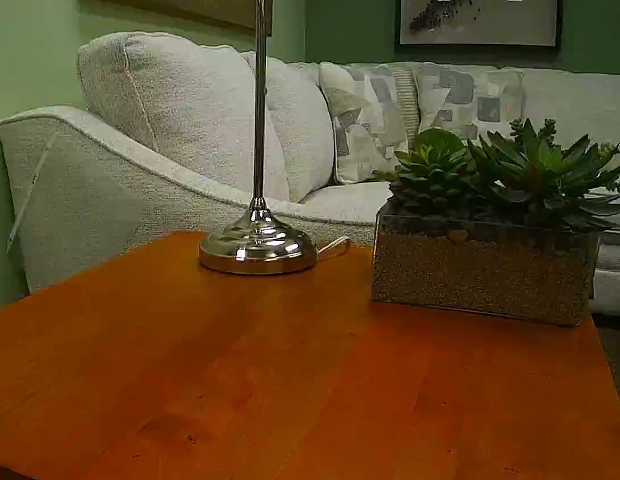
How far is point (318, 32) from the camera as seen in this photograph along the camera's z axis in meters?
3.175

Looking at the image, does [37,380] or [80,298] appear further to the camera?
[80,298]

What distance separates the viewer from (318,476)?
1.011 feet

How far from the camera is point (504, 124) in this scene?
2622 mm

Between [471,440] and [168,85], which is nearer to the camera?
[471,440]

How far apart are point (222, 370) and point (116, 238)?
24.16 inches

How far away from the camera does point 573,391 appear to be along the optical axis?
0.436m

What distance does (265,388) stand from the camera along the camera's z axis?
0.405 metres

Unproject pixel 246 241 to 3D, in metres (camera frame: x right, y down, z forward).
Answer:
(-0.073, -0.003, 0.703)

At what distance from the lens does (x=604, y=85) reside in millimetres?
2732

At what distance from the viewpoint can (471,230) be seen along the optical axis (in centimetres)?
56.8

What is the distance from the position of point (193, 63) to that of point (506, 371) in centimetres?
91.9

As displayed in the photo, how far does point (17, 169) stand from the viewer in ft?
3.287

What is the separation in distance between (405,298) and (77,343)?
0.328 m

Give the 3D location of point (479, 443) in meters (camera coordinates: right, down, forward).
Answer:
(0.108, 0.122, 0.355)

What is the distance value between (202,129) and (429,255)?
64.5 cm

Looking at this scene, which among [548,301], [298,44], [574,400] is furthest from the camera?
[298,44]

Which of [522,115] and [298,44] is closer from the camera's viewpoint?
[522,115]

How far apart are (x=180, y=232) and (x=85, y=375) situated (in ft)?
1.659

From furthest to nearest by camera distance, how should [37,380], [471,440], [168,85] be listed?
[168,85], [37,380], [471,440]

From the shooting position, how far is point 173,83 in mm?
1070

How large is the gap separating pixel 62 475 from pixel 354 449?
17.6 centimetres

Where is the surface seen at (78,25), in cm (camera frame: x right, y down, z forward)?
(-50.0, -50.5, 123.0)
